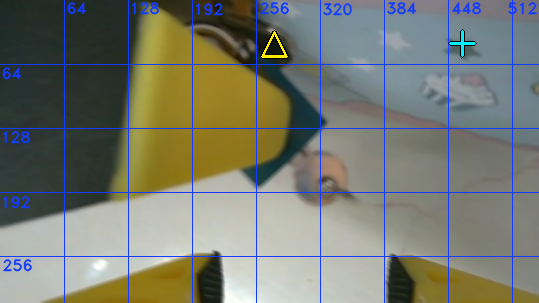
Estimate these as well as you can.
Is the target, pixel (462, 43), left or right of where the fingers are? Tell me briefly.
Looks like right.
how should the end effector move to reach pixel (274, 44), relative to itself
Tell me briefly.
Head 0.8 cm to the left, 4.8 cm up and 2.7 cm forward.
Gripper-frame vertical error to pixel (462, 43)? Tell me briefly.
I'd say 5.4 cm up.
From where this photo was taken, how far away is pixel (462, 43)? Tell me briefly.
It's roughly 7.5 cm from the lens.
